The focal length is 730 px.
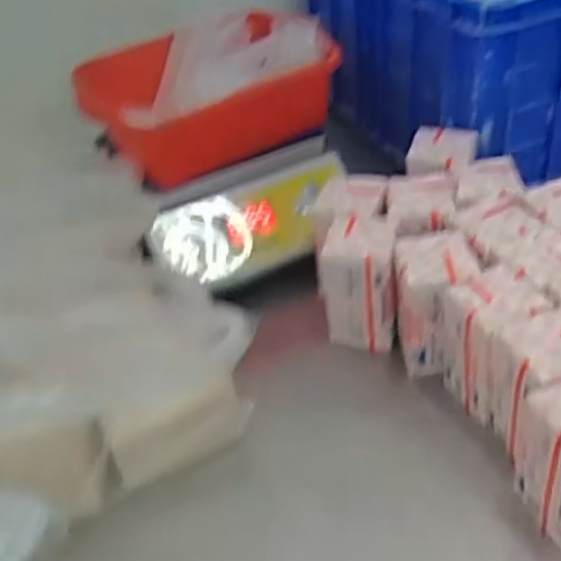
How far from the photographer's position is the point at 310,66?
32.64 inches

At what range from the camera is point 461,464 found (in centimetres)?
65.7

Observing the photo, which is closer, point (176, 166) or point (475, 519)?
point (475, 519)

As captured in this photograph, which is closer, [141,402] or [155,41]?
[141,402]

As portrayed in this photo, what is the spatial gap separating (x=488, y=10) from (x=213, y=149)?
1.103 feet

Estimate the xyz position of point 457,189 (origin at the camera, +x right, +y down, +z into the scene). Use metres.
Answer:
(0.182, -0.093, 0.748)

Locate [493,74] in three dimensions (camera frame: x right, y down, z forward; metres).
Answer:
(0.244, -0.236, 0.834)

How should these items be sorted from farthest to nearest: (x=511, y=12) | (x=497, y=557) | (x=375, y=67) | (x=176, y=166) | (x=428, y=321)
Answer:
(x=375, y=67) > (x=176, y=166) > (x=511, y=12) > (x=428, y=321) > (x=497, y=557)

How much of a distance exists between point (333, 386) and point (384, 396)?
5.4 centimetres

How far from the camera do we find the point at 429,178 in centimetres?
77.7

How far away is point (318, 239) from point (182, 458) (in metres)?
0.287

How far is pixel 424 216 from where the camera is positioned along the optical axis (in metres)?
0.724

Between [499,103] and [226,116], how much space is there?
0.325 meters

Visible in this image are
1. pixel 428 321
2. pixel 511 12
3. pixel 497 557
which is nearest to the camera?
pixel 497 557

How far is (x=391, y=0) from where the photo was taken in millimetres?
891

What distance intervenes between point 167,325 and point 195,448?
0.123m

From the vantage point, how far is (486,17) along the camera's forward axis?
767 mm

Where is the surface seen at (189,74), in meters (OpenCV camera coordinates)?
(-0.109, -0.247, 0.883)

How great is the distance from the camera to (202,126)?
2.701ft

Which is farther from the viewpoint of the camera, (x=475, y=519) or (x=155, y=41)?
(x=155, y=41)

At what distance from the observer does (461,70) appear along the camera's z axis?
0.858 m

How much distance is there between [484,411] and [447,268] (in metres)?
0.134

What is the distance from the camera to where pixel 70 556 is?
2.005 ft
